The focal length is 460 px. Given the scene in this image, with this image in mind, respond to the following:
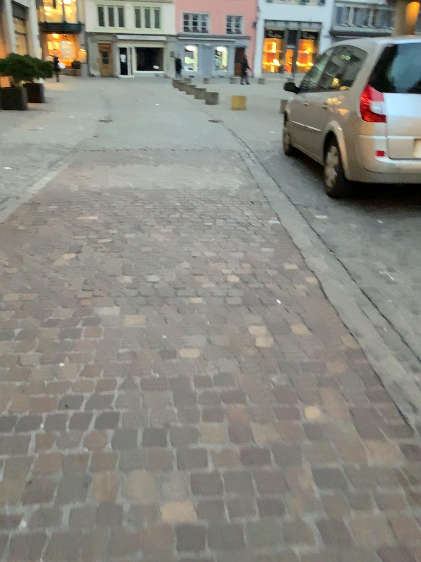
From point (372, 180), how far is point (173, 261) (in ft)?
7.54

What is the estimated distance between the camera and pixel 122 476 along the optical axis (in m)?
1.56

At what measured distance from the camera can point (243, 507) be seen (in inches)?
57.4

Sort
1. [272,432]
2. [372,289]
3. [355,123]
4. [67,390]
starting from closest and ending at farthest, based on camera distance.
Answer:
[272,432] < [67,390] < [372,289] < [355,123]

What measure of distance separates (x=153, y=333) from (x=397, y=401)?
47.2 inches

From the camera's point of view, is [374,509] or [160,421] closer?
[374,509]

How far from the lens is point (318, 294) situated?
2.92 m

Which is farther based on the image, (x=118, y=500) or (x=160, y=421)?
(x=160, y=421)

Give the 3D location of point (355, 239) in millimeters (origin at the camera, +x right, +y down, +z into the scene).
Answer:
(1220, -297, 3879)

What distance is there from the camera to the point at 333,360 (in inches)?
88.9

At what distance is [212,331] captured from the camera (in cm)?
246

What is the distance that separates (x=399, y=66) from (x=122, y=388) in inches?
154

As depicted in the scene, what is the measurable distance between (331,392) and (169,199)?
323cm

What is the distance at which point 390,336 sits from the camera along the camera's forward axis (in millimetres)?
2496

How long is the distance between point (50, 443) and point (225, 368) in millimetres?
822

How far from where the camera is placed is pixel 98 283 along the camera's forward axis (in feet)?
9.69

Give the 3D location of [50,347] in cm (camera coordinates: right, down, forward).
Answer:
(-79, 36, 229)

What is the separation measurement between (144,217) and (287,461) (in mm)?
3017

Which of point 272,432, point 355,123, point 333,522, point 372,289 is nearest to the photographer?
point 333,522

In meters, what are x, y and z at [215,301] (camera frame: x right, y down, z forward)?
(0.03, 0.16, 2.78)

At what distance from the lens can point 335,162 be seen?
16.0ft

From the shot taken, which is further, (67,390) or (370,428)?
(67,390)

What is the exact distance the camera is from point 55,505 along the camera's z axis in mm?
1446
